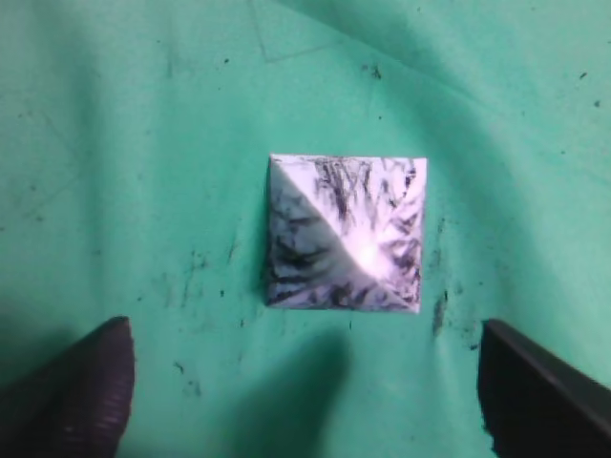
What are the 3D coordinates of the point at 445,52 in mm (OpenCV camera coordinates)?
(54, -62, 184)

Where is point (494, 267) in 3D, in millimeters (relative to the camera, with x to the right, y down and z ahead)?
(75, 22, 188)

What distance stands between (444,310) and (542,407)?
0.119m

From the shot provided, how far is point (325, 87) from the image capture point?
0.185 m

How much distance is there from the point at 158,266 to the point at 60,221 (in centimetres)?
4.3

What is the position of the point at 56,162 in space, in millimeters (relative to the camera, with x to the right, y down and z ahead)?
(-100, -20, 189)

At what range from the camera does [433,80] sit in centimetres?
18.5

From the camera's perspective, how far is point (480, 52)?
7.25 inches

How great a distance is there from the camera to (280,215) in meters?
0.183

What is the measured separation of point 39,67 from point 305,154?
111 mm

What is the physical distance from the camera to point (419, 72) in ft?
0.605

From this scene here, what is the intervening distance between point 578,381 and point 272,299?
0.405 feet

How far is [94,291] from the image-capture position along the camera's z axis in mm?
192

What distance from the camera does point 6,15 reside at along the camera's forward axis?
0.609 ft

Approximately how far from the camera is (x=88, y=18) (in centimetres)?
18.5

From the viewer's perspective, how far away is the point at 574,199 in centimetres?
18.7

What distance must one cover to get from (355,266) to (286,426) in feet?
0.241

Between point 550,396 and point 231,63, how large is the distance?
15.8 cm
